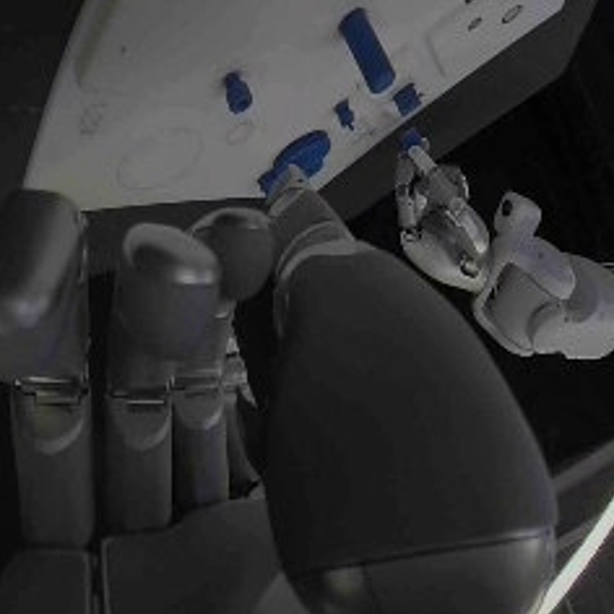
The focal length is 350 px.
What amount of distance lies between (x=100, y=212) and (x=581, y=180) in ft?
5.77

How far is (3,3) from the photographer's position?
7.6 centimetres

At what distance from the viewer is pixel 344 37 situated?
168 mm

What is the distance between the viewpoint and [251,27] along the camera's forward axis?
5.46 inches

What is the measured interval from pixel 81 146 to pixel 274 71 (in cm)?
11.4

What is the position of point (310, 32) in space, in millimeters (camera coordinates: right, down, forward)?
(4, -115, 161)

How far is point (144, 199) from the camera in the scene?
251mm

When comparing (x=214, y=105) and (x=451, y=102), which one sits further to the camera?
(x=451, y=102)

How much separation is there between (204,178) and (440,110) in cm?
35.2

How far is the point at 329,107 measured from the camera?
0.28 meters

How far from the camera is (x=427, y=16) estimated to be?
0.715 feet

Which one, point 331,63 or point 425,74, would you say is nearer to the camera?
point 331,63

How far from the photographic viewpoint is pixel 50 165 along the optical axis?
0.510 feet

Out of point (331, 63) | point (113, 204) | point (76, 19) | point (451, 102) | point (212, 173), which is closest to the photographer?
point (76, 19)

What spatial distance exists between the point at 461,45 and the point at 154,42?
0.900 ft

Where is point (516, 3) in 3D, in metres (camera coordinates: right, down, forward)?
(0.189, -0.210, 0.232)

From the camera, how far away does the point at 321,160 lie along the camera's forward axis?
0.34 meters

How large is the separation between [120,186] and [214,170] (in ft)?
0.27

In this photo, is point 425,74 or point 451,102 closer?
point 425,74

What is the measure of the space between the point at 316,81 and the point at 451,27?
0.417 ft

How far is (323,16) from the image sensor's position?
6.09 inches

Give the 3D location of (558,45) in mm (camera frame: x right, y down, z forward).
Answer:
(396, -317, 403)

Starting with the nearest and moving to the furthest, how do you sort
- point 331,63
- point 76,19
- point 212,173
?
1. point 76,19
2. point 331,63
3. point 212,173
